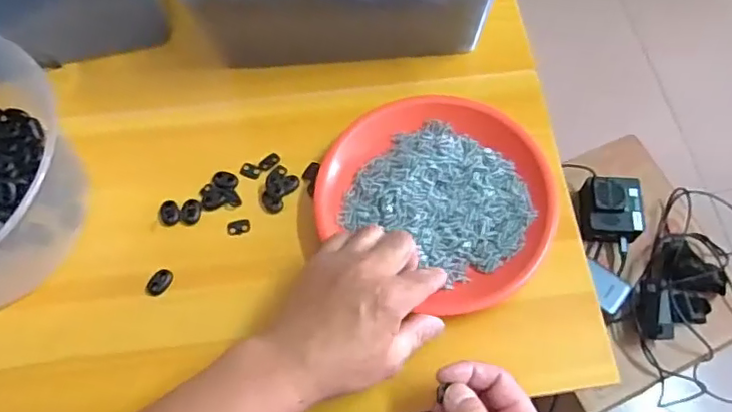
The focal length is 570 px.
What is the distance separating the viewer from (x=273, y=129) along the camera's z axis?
54.3 cm

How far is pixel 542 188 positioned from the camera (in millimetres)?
469

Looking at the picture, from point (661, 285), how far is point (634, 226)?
0.085 m

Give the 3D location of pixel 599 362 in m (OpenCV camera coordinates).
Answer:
(0.181, 0.121, 0.427)

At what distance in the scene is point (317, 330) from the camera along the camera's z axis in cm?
36.5

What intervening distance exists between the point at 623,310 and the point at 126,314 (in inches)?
22.21

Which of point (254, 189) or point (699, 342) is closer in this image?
point (254, 189)

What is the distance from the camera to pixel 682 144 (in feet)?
3.492

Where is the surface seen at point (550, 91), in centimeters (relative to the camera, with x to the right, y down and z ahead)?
(40.2, -24.7, 121.3)

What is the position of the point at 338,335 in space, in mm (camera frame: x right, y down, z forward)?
(-16, 82, 364)

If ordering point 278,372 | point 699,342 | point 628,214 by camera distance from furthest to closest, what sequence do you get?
point 628,214
point 699,342
point 278,372

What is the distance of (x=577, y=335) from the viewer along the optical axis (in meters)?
0.439

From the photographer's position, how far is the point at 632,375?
0.687 metres

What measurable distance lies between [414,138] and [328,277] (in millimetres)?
177

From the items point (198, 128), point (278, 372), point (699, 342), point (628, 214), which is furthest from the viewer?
point (628, 214)

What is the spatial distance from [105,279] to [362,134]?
0.788 feet

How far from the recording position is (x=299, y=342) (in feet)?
1.198

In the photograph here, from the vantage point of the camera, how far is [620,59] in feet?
3.874

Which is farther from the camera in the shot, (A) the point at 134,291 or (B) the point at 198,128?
(B) the point at 198,128

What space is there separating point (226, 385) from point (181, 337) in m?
0.131

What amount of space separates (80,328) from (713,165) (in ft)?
3.592

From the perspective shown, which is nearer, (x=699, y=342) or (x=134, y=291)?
(x=134, y=291)

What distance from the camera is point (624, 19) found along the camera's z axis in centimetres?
122.4
